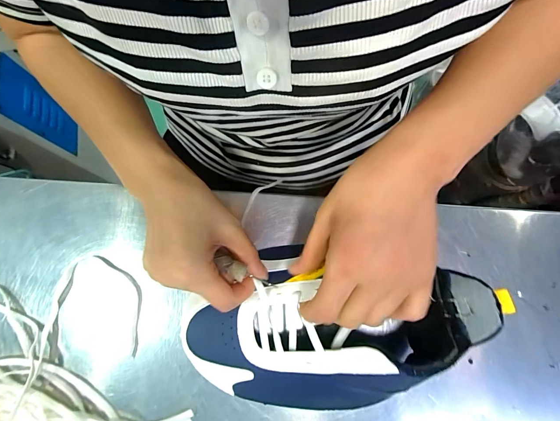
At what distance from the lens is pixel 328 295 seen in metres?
0.198

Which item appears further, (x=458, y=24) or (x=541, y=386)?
(x=541, y=386)

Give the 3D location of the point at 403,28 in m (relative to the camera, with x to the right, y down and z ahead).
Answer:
(0.061, -0.091, 0.150)

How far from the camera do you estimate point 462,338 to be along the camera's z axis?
23.1 centimetres

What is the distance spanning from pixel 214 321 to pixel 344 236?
14.2 centimetres

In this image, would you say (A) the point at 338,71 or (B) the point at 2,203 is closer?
(A) the point at 338,71

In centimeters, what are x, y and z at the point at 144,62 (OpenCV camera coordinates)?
(-7.8, -8.5, 16.7)

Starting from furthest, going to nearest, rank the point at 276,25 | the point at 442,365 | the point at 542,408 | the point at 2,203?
the point at 2,203 → the point at 542,408 → the point at 442,365 → the point at 276,25

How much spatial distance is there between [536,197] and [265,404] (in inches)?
25.61

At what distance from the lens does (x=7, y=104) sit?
1.941ft

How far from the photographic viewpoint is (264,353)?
0.825ft

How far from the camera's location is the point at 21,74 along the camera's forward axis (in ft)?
2.074

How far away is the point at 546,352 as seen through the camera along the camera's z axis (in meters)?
0.300

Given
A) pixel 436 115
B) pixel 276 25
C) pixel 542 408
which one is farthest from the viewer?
pixel 542 408

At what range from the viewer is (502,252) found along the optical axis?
1.118 ft

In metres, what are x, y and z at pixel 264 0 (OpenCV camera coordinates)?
(-0.007, -0.099, 0.138)

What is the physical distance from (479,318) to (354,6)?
224 millimetres

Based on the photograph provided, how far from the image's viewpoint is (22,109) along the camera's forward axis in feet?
2.042

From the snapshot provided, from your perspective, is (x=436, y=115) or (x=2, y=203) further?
(x=2, y=203)

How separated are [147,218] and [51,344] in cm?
17.7

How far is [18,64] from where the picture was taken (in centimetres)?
63.7

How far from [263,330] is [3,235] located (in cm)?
30.2
